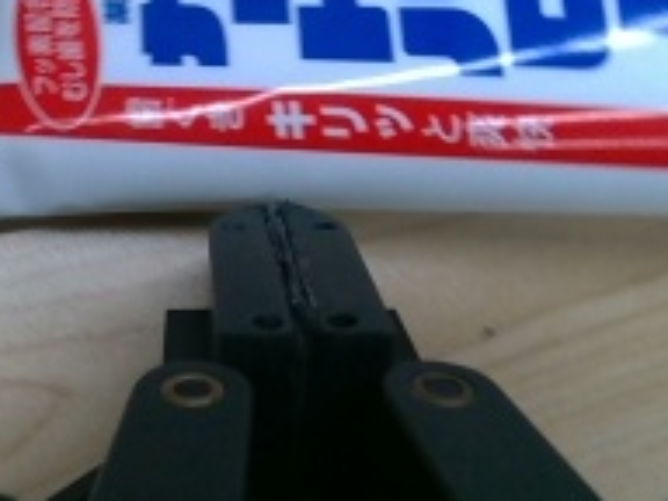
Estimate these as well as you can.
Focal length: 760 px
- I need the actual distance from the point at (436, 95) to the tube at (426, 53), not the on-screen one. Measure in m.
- 0.006 m
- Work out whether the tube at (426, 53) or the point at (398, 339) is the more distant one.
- the tube at (426, 53)
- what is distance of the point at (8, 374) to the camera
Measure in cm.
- 10.9 cm
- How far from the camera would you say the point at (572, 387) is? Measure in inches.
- 5.1 in
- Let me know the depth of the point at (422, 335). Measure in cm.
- 12.5 cm
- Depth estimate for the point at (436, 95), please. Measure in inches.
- 4.5 in
